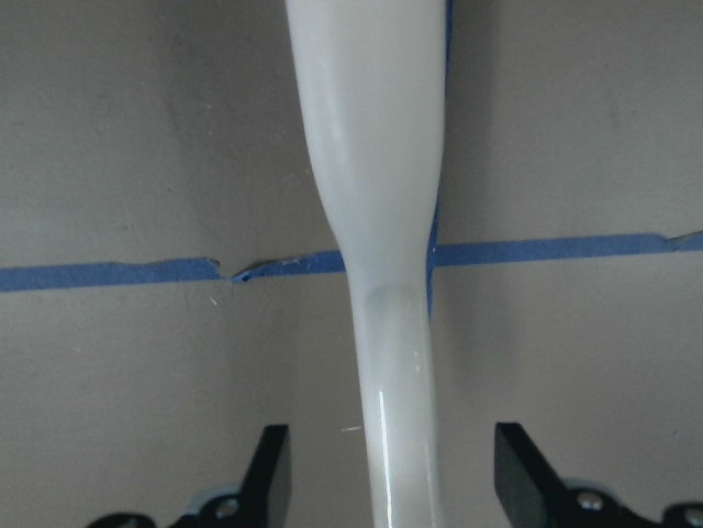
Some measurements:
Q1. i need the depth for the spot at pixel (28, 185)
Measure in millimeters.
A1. 183 millimeters

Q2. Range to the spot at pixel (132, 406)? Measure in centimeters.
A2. 22.8 centimeters

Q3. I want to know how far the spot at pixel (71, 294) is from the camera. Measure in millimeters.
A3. 202 millimeters

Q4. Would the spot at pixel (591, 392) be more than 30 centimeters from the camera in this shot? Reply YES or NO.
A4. NO

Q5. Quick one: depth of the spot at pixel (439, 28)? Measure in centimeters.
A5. 13.2 centimeters

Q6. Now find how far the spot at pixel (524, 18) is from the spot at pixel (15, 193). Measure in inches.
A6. 7.6 inches

